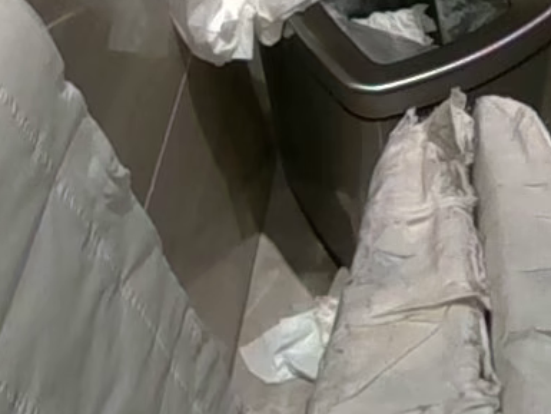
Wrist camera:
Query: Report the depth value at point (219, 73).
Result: 73.6 cm
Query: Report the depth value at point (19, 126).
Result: 22.6 cm
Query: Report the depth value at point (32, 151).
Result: 23.2 cm
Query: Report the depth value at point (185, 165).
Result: 66.8 cm
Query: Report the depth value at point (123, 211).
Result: 28.3 cm
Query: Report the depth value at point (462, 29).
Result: 73.1 cm
